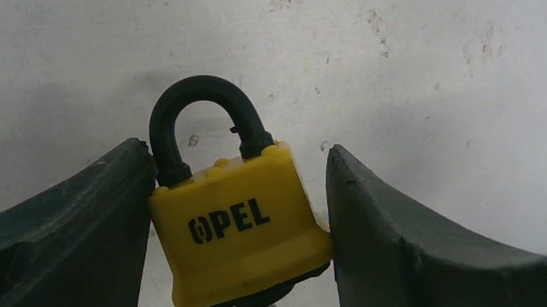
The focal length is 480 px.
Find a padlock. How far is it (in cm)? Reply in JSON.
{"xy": [245, 239], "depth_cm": 12.5}
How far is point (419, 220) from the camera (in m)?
0.09
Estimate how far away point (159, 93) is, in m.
0.19
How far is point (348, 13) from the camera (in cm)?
24.2
